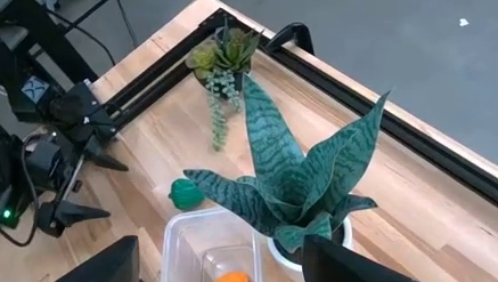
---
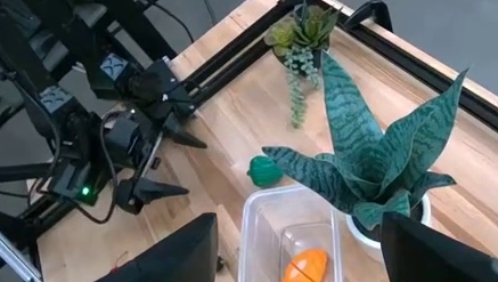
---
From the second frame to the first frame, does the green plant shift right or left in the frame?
left

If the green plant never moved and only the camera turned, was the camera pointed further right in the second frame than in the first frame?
no

